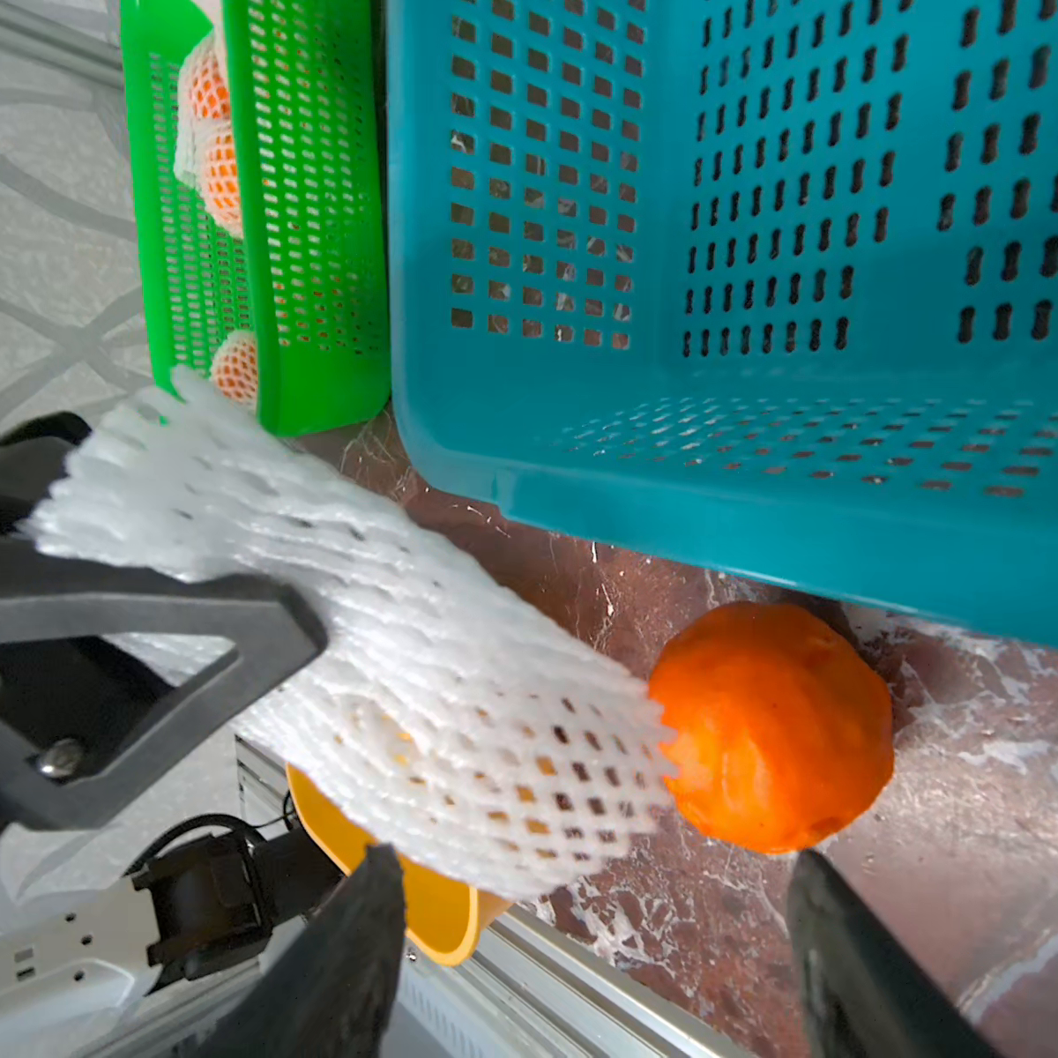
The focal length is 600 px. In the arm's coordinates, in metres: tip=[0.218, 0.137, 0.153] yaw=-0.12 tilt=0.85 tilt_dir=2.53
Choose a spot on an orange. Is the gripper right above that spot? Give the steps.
Orange: pixel (780, 751)
Spot straight below the gripper: (850, 699)
Error right in the picture ≈ -0.010 m
Error up in the picture ≈ -0.011 m
Picture right, in the arm's axes = (cos(yaw), sin(yaw)) = (cos(-0.12), sin(-0.12)) = (0.993, -0.120)
Picture up, in the arm's axes = (-sin(yaw), cos(yaw)) = (0.120, 0.993)
Move = error right × picture right + error up × picture up = -0.010 × (0.993, -0.120) + (-0.011) × (0.120, 0.993) = (-0.011, -0.010) m
Target = tip + move = (0.218, 0.137) + (-0.011, -0.010) = (0.207, 0.127) m
Length of the move = √((-0.011)² + (-0.010)²) = 0.015 m
Lined up (within 0.02 m)? 0.015 < 0.02, so yes
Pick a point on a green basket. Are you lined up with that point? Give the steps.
Green basket: pixel (293, 284)
Spot straight below the gripper: (850, 699)
Error right in the picture ≈ -0.299 m
Error up in the picture ≈ 0.153 m
Picture right, in the arm's axes = (cos(yaw), sin(yaw)) = (cos(-0.12), sin(-0.12)) = (0.993, -0.120)
Picture up, in the arm's axes = (-sin(yaw), cos(yaw)) = (0.120, 0.993)
Move = error right × picture right + error up × picture up = -0.299 × (0.993, -0.120) + 0.153 × (0.120, 0.993) = (-0.279, 0.188) m
Target = tip + move = (0.218, 0.137) + (-0.279, 0.188) = (-0.061, 0.325) m
Length of the move = √((-0.279)² + 0.188²) = 0.336 m
Lined up (within 0.02 m)? 0.336 ≥ 0.02, so no
